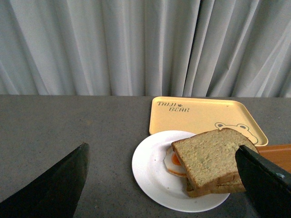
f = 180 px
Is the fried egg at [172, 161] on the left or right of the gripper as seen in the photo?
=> right
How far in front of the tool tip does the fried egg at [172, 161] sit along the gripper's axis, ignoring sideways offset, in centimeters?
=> 20 centimeters
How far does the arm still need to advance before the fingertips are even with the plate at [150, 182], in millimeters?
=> 158 millimeters
